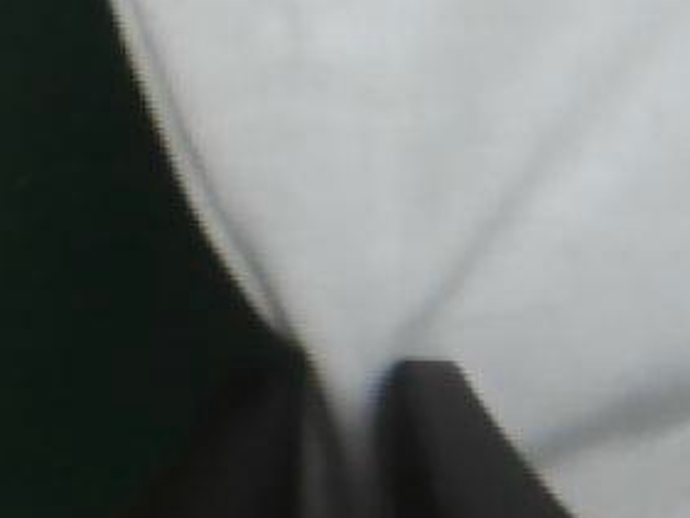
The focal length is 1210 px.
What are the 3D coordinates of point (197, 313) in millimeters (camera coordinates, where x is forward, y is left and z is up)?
(187, 23, -8)

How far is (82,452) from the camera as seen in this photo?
0.194m

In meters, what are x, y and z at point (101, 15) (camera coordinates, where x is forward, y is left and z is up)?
(0.171, 0.035, 0.035)

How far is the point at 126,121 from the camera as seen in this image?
0.580ft

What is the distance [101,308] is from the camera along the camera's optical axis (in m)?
0.186

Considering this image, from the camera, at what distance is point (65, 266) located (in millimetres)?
184

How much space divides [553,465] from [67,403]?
0.076m

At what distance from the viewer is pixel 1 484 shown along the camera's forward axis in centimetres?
19.5

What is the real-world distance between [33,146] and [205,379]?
0.045 metres

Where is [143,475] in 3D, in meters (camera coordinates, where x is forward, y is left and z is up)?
(0.195, 0.032, -0.034)

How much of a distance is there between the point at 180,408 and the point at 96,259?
0.027 m

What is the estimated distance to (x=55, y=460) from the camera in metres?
0.194

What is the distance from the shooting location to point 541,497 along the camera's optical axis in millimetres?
92

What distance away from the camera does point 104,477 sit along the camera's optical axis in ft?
0.641

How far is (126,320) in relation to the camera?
0.187 m
